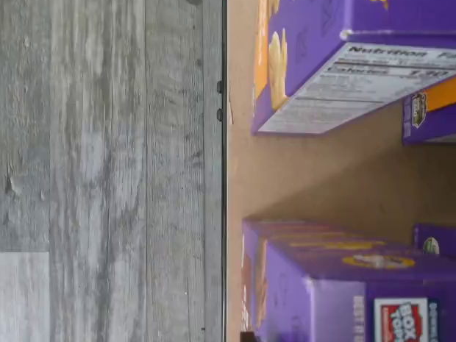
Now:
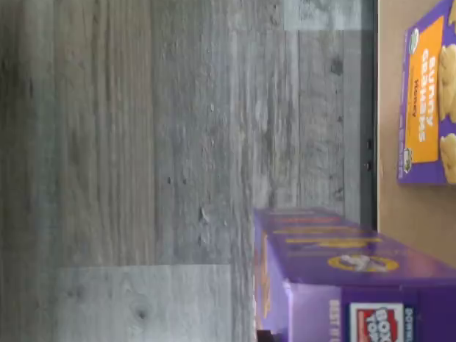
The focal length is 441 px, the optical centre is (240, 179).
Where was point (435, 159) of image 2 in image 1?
[266, 81]
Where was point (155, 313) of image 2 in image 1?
out of view
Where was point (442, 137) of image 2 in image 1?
[269, 45]
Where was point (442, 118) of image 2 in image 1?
[270, 16]
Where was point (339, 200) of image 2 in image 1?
[197, 166]
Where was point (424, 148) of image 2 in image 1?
[260, 72]
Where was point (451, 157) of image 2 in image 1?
[274, 68]
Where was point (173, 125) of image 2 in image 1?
out of view
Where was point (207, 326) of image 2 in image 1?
[16, 334]
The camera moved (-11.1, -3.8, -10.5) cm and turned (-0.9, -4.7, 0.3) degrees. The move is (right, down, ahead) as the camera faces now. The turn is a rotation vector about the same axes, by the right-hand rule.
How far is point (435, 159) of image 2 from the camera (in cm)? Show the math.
Match in image 1: (266, 81)
Lens distortion: small
With the camera's turn undone = (266, 81) rotated by (0.9, 4.7, -0.3) degrees = (302, 73)
Parallax in x = 302 - 435 = -133 px
Pixels from centre = 302 - 240 = 62 px
Depth = (focal length · move right - pixels from centre · move ahead) / parallax = (441 · (-11.1) - 62 · (-10.5)) / (-133) = (-4895.1 - (-651)) / (-133) = -4244.1 / (-133) = 31.9 cm
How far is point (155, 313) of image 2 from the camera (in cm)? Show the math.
Match in image 1: out of view, so can't triangulate
Depth by eye ≈ 47.4 cm
